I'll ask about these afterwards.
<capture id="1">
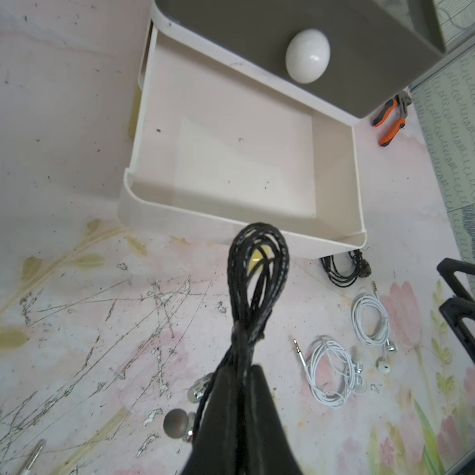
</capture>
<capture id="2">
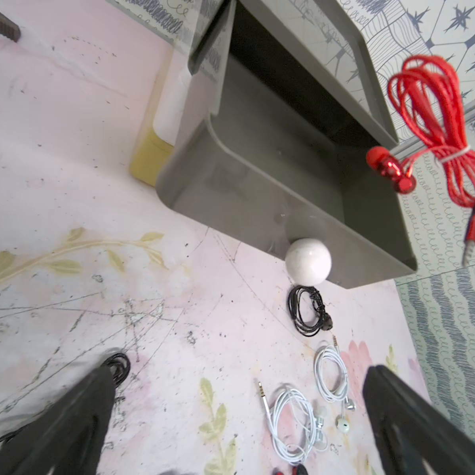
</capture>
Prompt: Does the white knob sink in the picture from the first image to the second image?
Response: Yes.

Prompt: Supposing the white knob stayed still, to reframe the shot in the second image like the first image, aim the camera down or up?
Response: Down.

